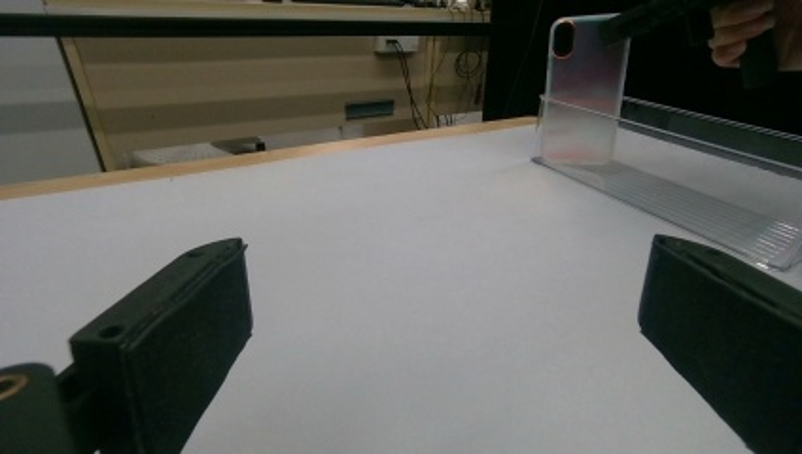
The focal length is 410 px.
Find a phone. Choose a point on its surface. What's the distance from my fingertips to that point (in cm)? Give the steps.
Where the fingertips would meet: at (436, 254), depth ~ 11.4 cm
Phone: at (585, 69), depth ~ 41.3 cm
Ahead = object depth - fingertip depth = 41.3 - 11.4 = 29.9 cm
Right of the fingertips ~ 17.6 cm
Down from the fingertips ~ -16.7 cm
Total distance = sqrt(ahead**2 + right**2 + down**2) = sqrt(29.9**2 + 17.6**2 + (-16.7)**2) = 38.5 cm
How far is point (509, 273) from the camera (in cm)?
27.6
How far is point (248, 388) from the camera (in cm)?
18.7
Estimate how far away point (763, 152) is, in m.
0.352
